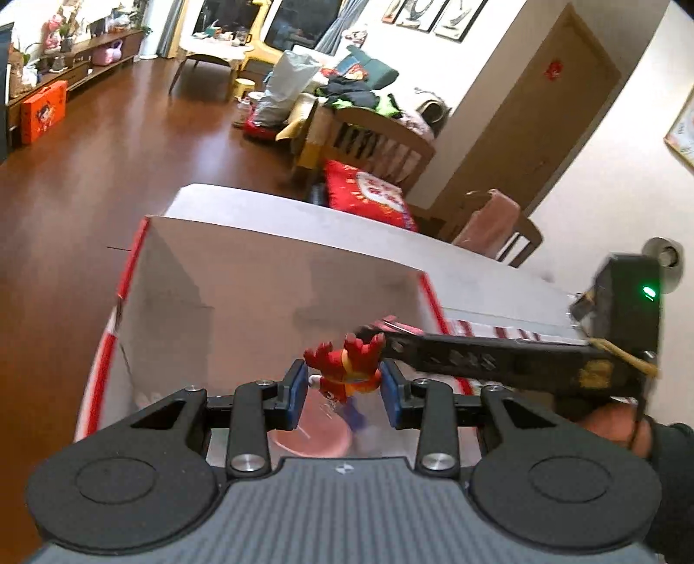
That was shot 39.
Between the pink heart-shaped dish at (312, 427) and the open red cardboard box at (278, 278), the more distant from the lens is the open red cardboard box.
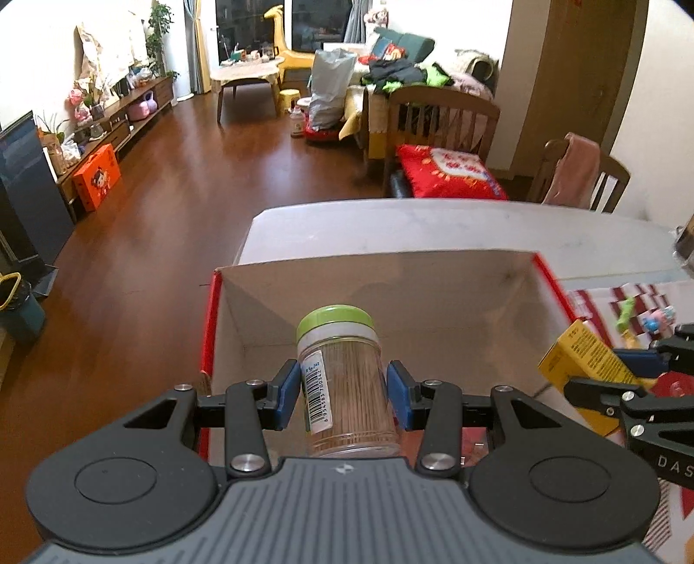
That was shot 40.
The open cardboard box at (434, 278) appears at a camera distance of 27 centimetres.
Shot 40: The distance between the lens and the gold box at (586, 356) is 15 centimetres.
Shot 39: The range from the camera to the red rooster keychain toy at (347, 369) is 14 centimetres.
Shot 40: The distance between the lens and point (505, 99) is 164 centimetres.
